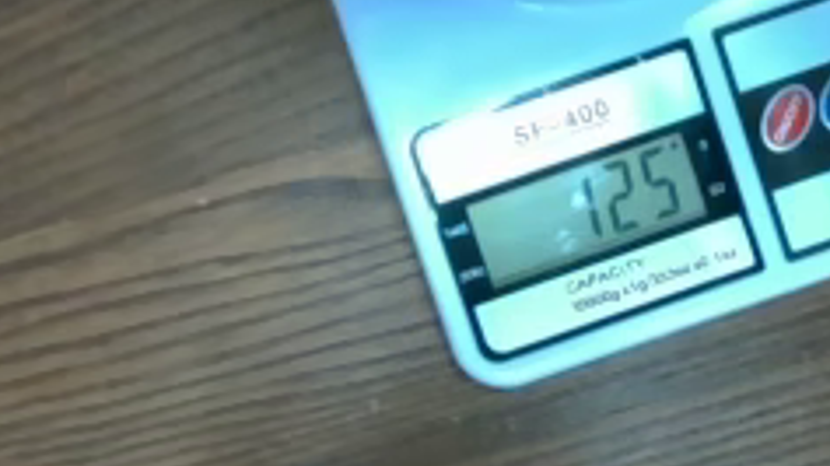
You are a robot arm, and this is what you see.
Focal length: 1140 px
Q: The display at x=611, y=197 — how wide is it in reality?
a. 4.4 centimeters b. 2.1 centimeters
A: b. 2.1 centimeters
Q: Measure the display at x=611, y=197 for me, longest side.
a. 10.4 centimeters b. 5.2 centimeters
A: b. 5.2 centimeters
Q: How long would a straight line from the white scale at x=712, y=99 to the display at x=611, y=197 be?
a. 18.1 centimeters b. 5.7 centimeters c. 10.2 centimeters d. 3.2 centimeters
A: d. 3.2 centimeters
